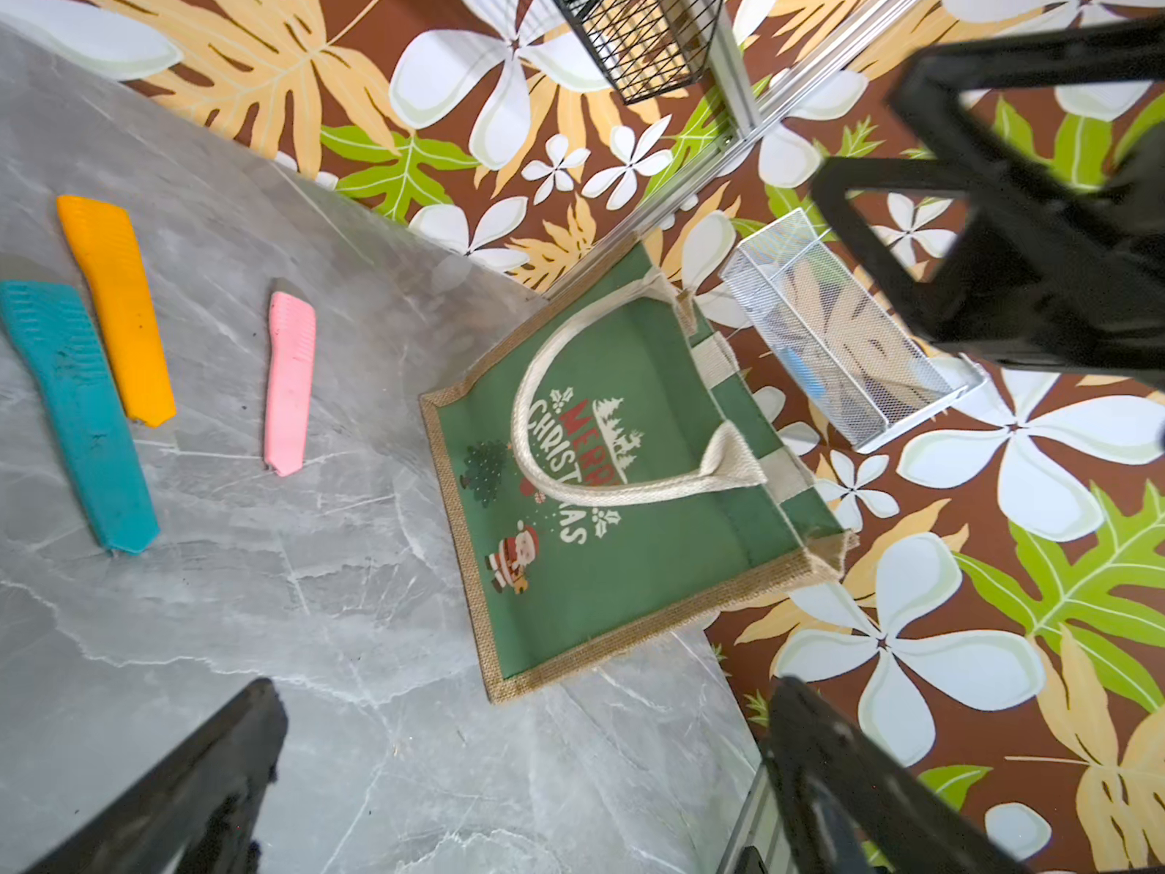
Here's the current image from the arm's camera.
Does reaching the pink plastic art knife seen at (288,316) with the camera take a longer move than reaching the ribbed teal plastic art knife seen at (45,316)? Answer: Yes.
In the camera's view, should the gripper head right or left to get from the pink plastic art knife seen at (288,316) to the ribbed teal plastic art knife seen at (45,316)? Answer: Left.
Which side of the image is free of the ribbed teal plastic art knife seen at (45,316), left or right? Answer: Right.
If the camera fired its flash, would the ribbed teal plastic art knife seen at (45,316) catch less of that light than the pink plastic art knife seen at (288,316)? Answer: No.
